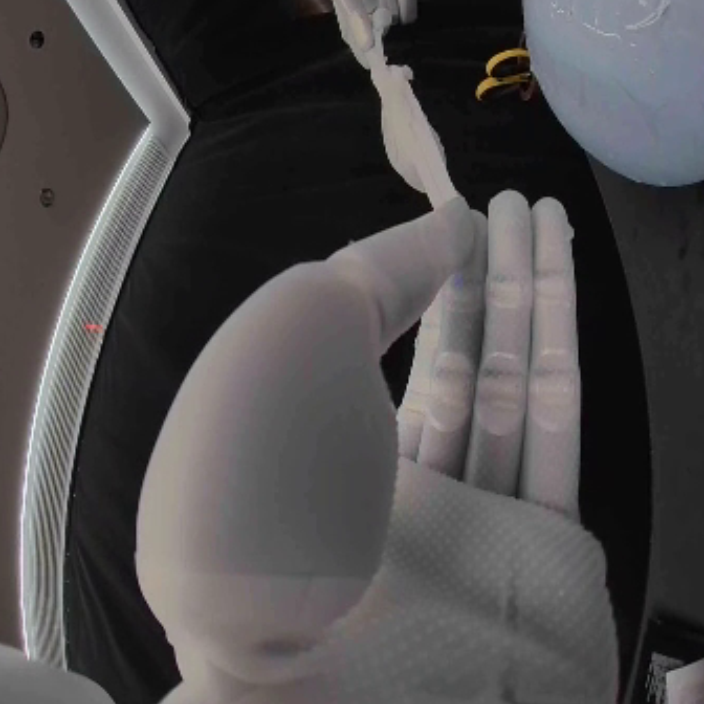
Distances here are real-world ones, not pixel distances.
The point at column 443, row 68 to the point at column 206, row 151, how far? Roughly 1.132 m
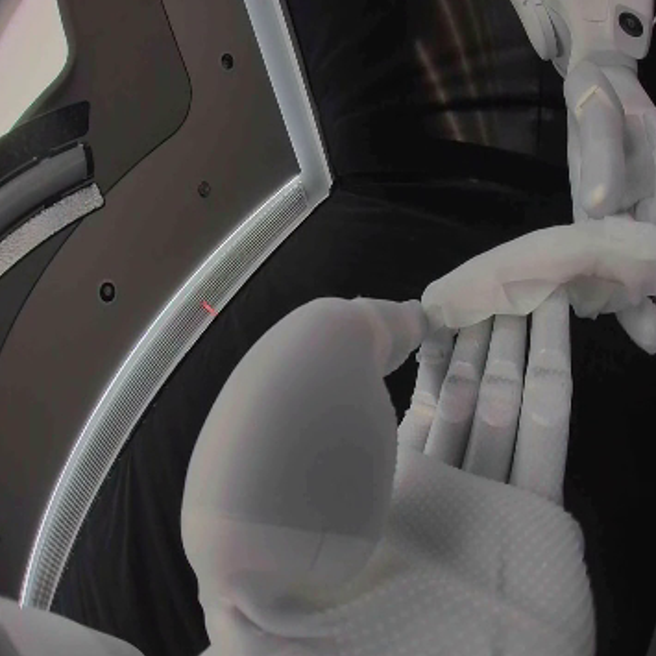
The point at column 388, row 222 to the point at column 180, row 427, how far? Roughly 1.289 m
